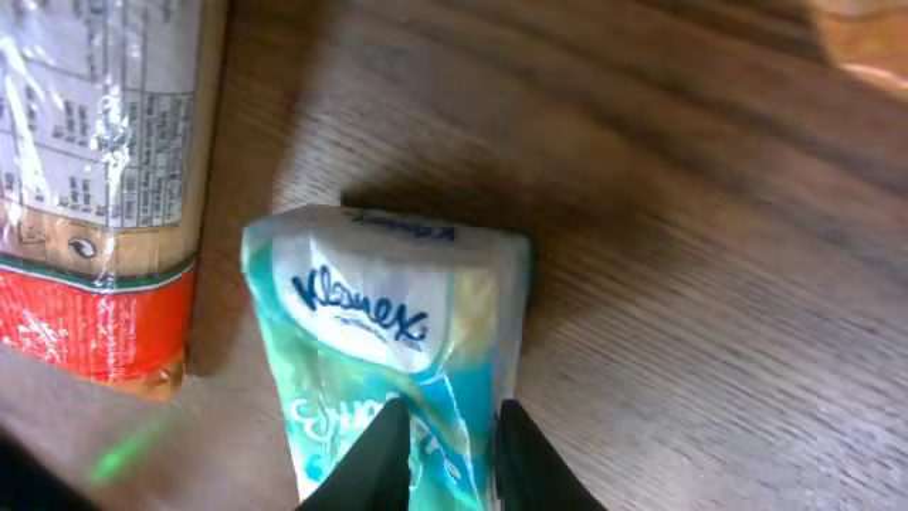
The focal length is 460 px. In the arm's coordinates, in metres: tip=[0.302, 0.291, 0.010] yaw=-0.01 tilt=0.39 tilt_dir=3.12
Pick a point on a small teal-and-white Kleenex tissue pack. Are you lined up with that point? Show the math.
Small teal-and-white Kleenex tissue pack: at (389, 291)
Spot straight below the gripper: (448, 422)
Error right in the picture ≈ -0.008 m
Error up in the picture ≈ 0.032 m
Picture right, in the arm's axes = (cos(yaw), sin(yaw)) = (cos(-0.01), sin(-0.01)) = (1.000, -0.010)
Picture up, in the arm's axes = (-sin(yaw), cos(yaw)) = (0.010, 1.000)
Move = error right × picture right + error up × picture up = -0.008 × (1.000, -0.010) + 0.032 × (0.010, 1.000) = (-0.008, 0.032) m
Goal = tip + move = (0.302, 0.291) + (-0.008, 0.032) = (0.294, 0.323) m
Distance to move = √((-0.008)² + 0.032²) = 0.033 m
Lined up (within 0.02 m)? 0.033 ≥ 0.02, so no
